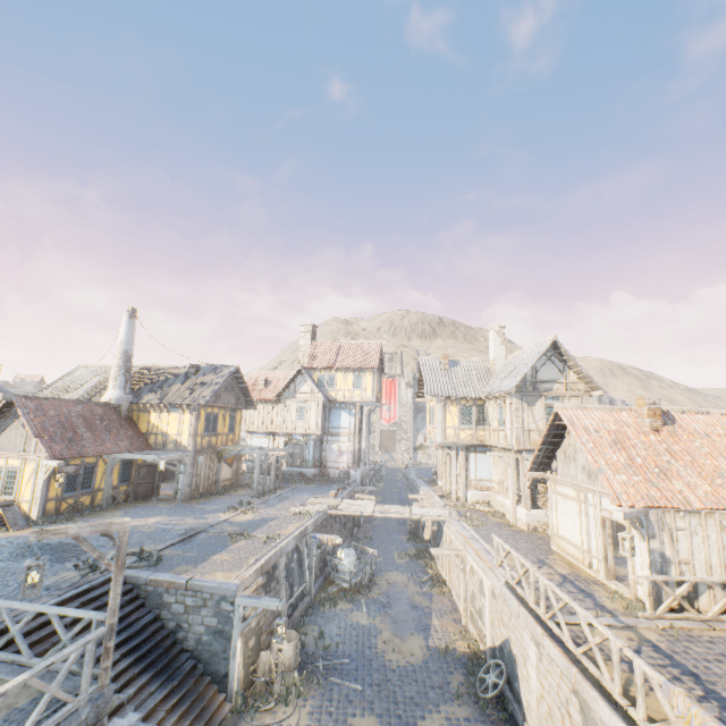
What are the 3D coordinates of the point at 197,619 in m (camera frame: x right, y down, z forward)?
(-5.09, 7.92, 11.20)

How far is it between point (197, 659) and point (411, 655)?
7349mm

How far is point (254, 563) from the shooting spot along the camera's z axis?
42.4 feet

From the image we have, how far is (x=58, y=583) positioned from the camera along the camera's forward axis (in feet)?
35.8

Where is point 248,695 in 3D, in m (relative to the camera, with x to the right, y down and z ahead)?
(-3.44, 10.05, 10.95)

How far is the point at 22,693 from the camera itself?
661 cm

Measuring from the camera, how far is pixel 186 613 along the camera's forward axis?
11297 mm

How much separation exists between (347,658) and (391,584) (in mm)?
6559

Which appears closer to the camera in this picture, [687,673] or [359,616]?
[687,673]

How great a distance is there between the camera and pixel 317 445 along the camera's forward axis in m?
32.5

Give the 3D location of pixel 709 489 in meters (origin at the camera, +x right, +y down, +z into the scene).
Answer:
(10.54, 3.85, 11.04)

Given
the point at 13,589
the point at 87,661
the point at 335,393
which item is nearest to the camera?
the point at 87,661

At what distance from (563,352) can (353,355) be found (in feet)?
61.2

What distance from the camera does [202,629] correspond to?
1112cm

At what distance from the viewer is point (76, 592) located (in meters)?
10.4

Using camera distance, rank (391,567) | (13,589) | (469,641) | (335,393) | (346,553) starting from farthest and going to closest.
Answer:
(335,393), (391,567), (346,553), (469,641), (13,589)

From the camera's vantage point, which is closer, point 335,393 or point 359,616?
point 359,616

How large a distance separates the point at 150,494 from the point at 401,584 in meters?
15.8

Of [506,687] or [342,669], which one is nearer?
[506,687]

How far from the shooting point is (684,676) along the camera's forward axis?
25.2 ft

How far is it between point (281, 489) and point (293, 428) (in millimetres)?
6911

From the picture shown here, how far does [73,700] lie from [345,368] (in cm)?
2719

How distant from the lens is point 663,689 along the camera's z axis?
227 inches
